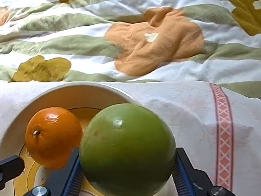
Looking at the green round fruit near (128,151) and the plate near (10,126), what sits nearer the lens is the green round fruit.
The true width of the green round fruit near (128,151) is 5cm.
